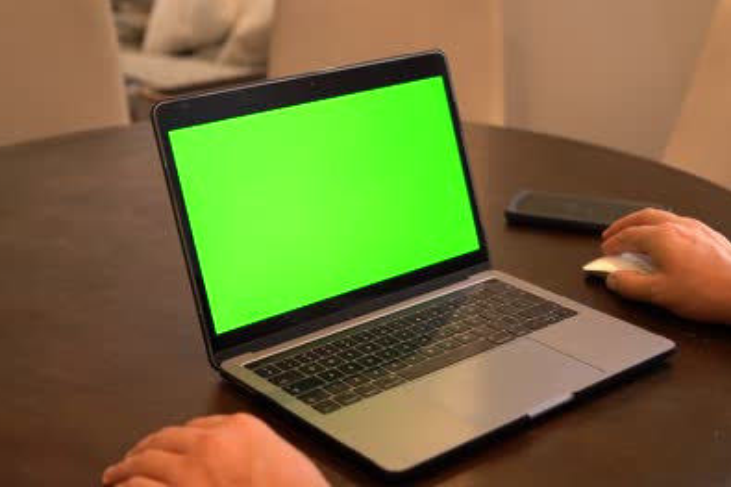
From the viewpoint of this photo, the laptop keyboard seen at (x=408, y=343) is 1.2 m away.
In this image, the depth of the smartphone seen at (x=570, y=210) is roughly 1.5 m.
